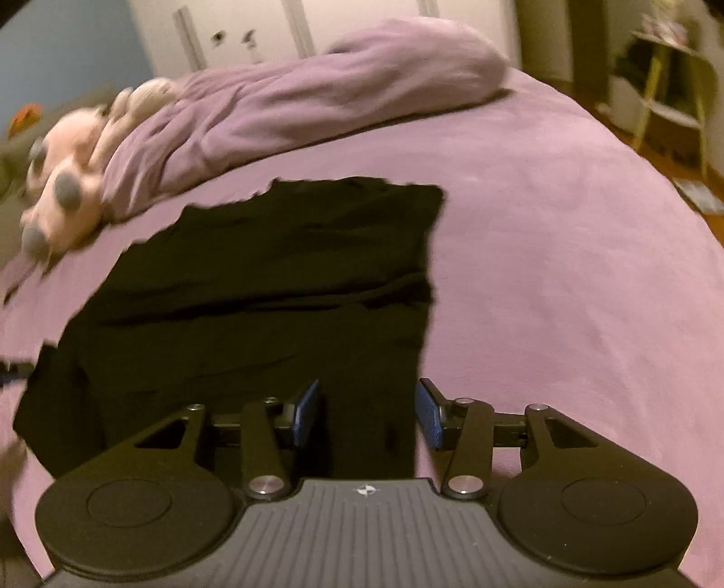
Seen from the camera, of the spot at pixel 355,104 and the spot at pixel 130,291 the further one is the spot at pixel 355,104.
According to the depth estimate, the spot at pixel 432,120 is 48 cm from the camera.
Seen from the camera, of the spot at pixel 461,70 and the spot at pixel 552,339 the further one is the spot at pixel 461,70.
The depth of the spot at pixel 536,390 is 15 cm.
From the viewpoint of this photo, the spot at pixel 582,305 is 18 cm away.
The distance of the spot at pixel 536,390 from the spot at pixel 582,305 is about 7 cm.
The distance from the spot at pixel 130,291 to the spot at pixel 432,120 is 50 cm.
